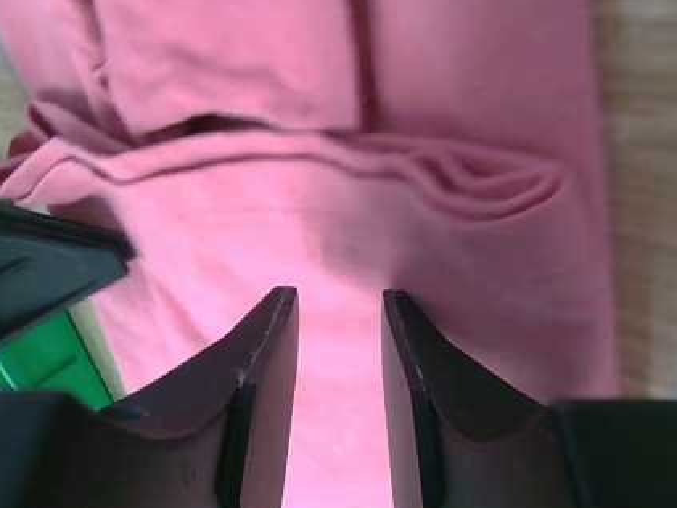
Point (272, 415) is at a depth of 4 inches.
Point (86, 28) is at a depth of 7 inches.
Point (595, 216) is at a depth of 4 inches.
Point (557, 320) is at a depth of 5 inches.
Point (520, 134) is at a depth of 4 inches.
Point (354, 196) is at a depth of 5 inches.
